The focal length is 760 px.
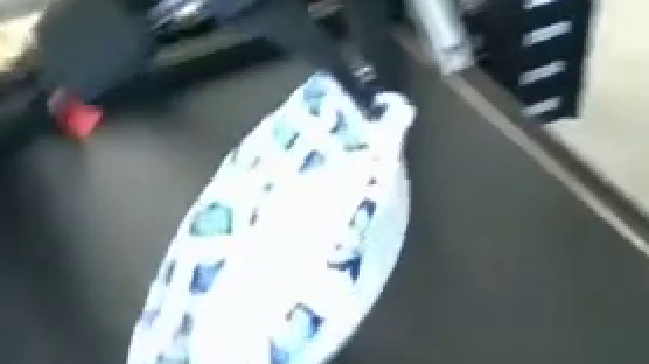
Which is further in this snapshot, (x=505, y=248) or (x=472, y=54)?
(x=472, y=54)

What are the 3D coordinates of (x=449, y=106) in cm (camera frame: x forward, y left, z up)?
(56.2, -9.3, 5.5)

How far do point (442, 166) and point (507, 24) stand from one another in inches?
11.35

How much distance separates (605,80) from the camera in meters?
1.859

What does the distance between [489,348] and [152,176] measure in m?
0.266

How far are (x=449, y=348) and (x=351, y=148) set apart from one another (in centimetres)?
15.0

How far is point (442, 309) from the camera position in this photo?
0.415 meters

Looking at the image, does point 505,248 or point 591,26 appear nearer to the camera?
point 505,248

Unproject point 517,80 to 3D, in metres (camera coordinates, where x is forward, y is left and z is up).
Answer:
(0.781, -0.200, 0.104)

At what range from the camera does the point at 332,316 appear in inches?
10.36

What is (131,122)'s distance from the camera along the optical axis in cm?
58.8

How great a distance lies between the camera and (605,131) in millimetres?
1705

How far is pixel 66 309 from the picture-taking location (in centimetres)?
44.9

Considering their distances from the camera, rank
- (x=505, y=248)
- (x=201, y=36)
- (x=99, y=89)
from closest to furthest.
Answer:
(x=99, y=89) < (x=505, y=248) < (x=201, y=36)

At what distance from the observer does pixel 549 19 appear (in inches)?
29.90

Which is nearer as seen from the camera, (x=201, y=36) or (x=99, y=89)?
(x=99, y=89)

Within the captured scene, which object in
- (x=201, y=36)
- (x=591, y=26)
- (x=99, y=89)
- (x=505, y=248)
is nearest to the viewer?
(x=99, y=89)

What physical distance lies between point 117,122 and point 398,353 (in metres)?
0.304

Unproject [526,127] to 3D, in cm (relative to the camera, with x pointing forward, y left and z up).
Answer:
(53.5, -14.5, 3.9)

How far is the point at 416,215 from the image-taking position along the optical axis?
0.476 metres

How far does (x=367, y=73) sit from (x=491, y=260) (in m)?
0.182

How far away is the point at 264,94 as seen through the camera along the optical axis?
598mm

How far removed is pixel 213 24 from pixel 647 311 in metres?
0.421
